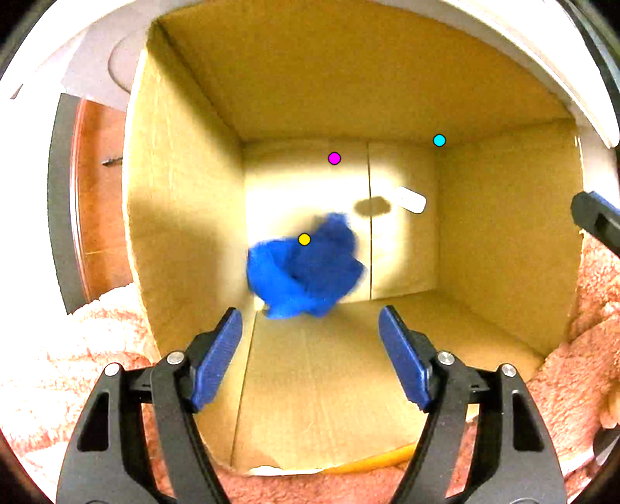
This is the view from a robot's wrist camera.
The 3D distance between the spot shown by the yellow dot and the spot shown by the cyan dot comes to 23.8 cm.
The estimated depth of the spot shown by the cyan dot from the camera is 27.2 cm.
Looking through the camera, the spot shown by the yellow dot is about 31.8 cm away.
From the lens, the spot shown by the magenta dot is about 30.6 cm away.
